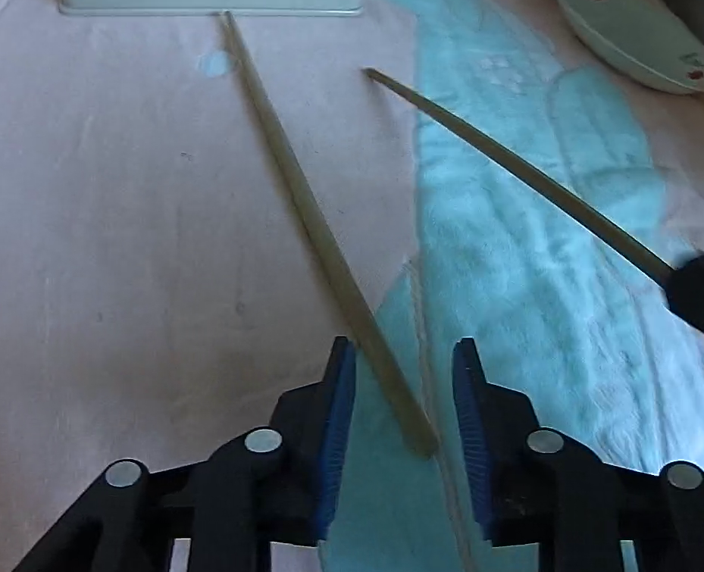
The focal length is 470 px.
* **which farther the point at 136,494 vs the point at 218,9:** The point at 218,9
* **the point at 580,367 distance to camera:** 16.7 centimeters
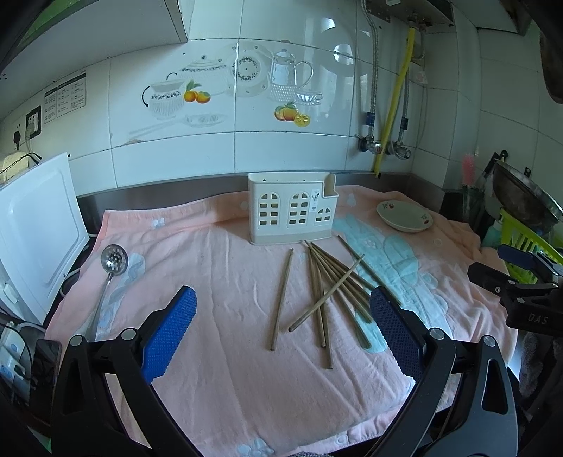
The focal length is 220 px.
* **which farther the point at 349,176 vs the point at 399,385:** The point at 349,176
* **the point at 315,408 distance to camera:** 18.0 centimeters
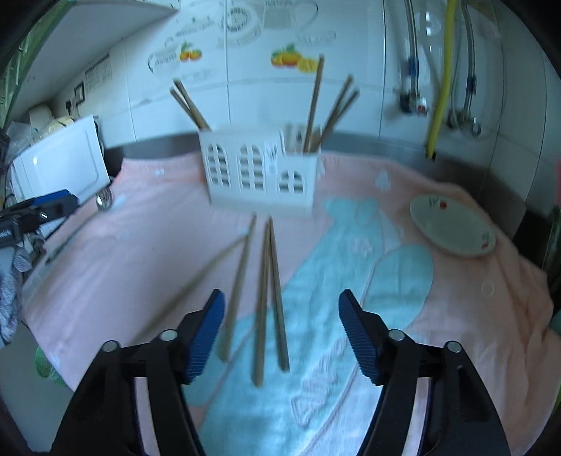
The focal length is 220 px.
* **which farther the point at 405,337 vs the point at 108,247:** The point at 108,247
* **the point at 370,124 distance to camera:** 37.4 centimeters
